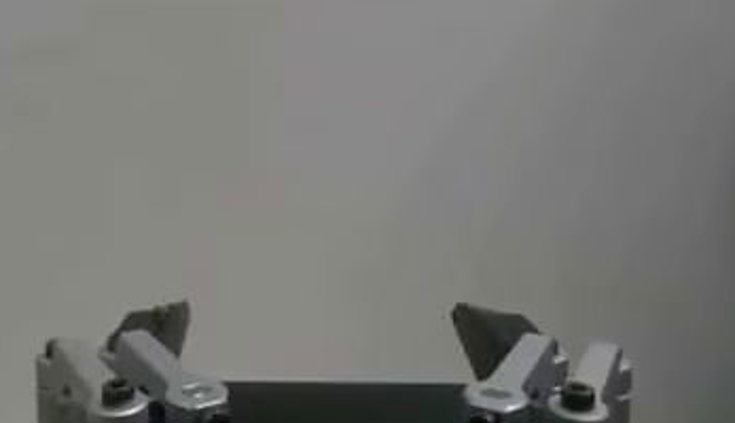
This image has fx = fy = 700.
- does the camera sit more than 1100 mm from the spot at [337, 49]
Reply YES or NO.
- NO
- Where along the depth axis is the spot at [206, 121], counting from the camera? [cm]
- About 61.7 cm
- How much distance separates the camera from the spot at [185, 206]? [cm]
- About 61.5 cm
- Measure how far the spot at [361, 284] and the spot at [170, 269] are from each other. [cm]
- About 17.2 cm
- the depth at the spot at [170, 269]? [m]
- About 0.614 m
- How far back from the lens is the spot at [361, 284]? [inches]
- About 24.9 in
